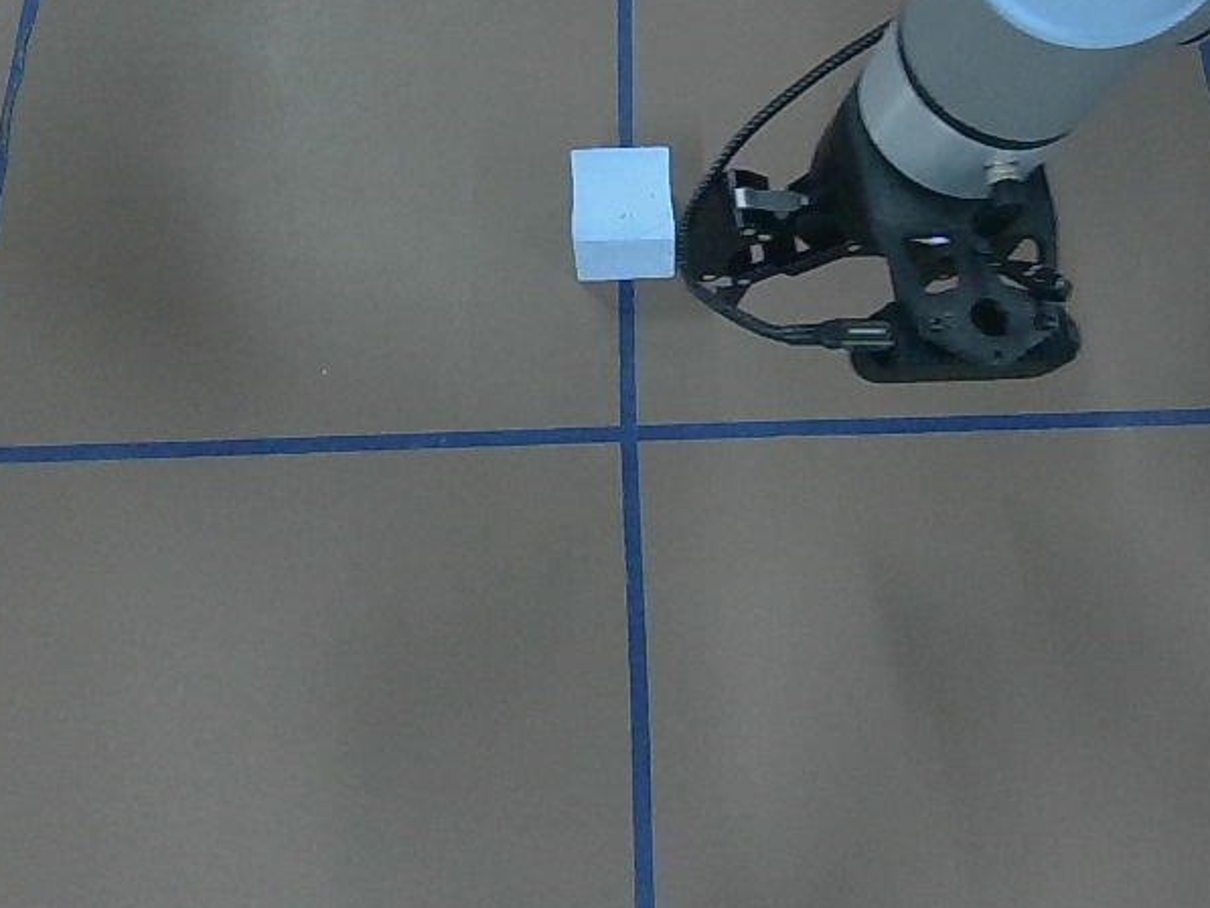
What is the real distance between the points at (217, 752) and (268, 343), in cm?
23.5
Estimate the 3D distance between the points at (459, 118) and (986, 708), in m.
0.489
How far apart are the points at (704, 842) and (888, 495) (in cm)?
21.7
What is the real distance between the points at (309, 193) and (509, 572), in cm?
27.7
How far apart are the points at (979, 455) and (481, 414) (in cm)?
30.0
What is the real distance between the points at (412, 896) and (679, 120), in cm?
48.5
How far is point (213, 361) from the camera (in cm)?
84.2
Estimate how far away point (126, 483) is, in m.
0.810
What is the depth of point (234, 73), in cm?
92.1
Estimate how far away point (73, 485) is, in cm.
80.8
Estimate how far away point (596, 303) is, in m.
0.867
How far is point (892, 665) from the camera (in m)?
0.786
